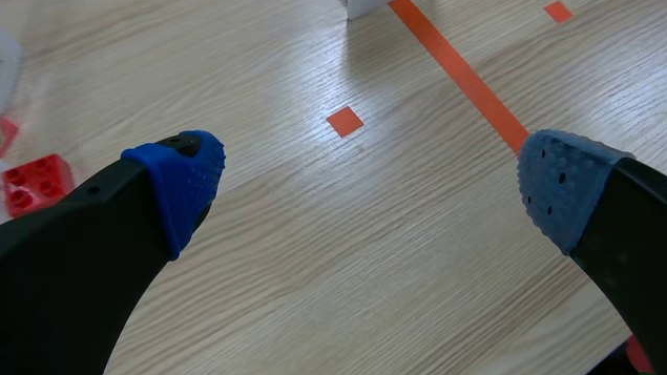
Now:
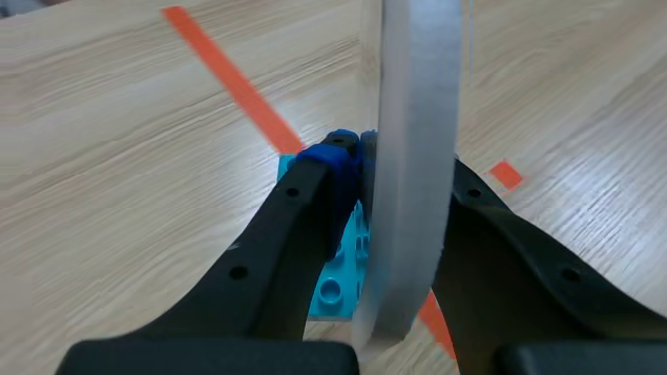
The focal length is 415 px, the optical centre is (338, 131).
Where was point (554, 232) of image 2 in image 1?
[589, 57]
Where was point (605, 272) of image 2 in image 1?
[628, 87]
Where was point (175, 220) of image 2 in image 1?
[289, 22]
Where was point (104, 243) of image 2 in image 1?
[238, 34]
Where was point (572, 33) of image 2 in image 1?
out of view
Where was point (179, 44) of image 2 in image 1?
out of view
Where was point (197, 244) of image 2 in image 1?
[307, 39]
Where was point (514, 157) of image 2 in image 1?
out of view
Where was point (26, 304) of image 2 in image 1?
[191, 67]
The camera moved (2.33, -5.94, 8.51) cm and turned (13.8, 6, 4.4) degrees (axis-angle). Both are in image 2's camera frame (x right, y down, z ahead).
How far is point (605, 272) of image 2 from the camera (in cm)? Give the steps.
Match in image 1: (628, 87)
Lens distortion: small
Corrected for the turn = (628, 87) rotated by (-13.8, -6, -4.4) degrees = (567, 168)
Shift in y = 168 - 272 = -104 px
Pixels from centre = 168 - 131 = 37 px
Depth = (focal length * move down - pixels from centre * move ahead) / shift = (415 * (-5.94) - 37 * 8.51) / (-104) = (-2465.1 - 314.87) / (-104) = -2779.97 / (-104) = 26.7 cm
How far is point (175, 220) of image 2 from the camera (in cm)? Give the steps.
Match in image 1: (289, 22)
Lens distortion: small
Corrected for the turn = (289, 22) rotated by (-13.8, -6, -4.4) degrees = (242, 129)
Shift in y = 129 - 220 = -91 px
Pixels from centre = 129 - 131 = -2 px
Depth = (focal length * move down - pixels from centre * move ahead) / shift = (415 * (-5.94) - (-2) * 8.51) / (-91) = (-2465.1 - (-17.02)) / (-91) = -2448.08 / (-91) = 26.9 cm
